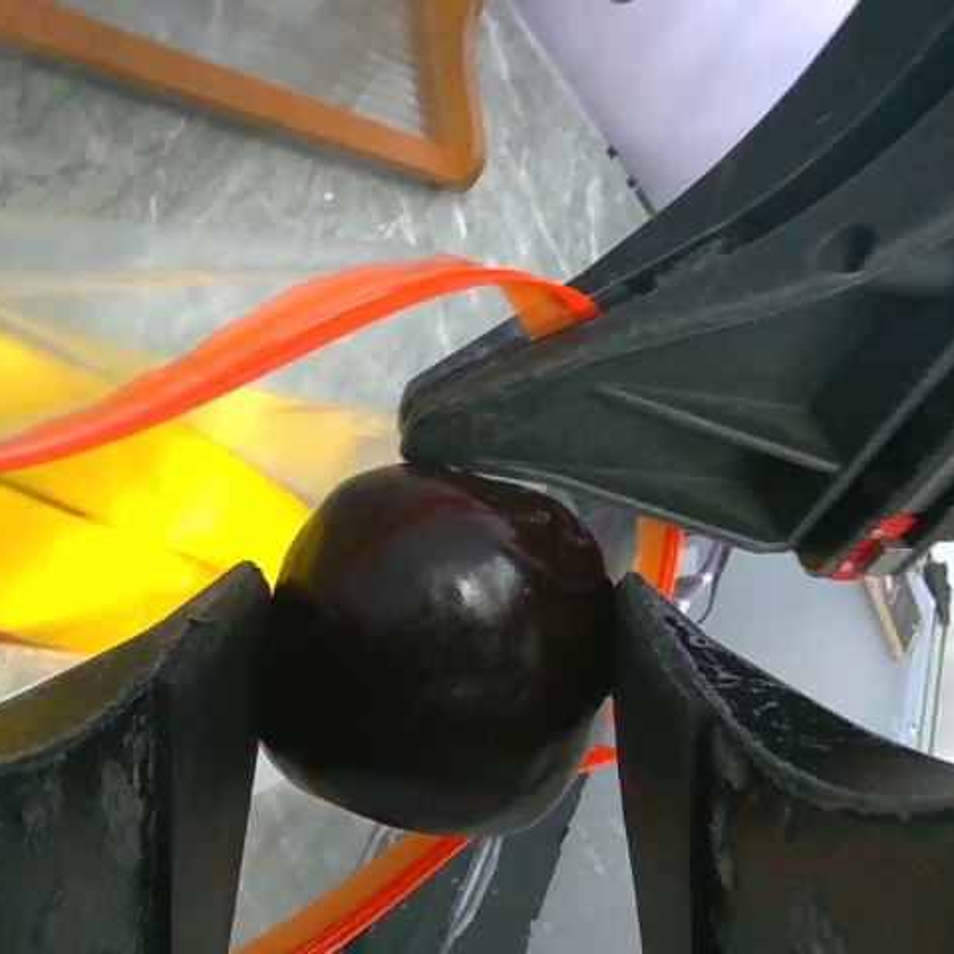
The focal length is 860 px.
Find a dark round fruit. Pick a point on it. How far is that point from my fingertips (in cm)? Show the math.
Where the fingertips would meet: at (445, 583), depth ≈ 14.9 cm
Dark round fruit: at (438, 625), depth ≈ 12.4 cm
Forward = object depth − fingertip depth = 12.4 − 14.9 = -2.5 cm
Right of the fingertips ≈ 0.0 cm
Down from the fingertips ≈ 0.3 cm
Total distance = √(forward² + right² + down²) = √((-2.5)² + 0.0² + 0.3²) = 2.5 cm
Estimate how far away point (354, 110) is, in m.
0.47
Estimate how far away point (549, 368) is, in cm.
14.4
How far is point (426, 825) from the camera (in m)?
0.13
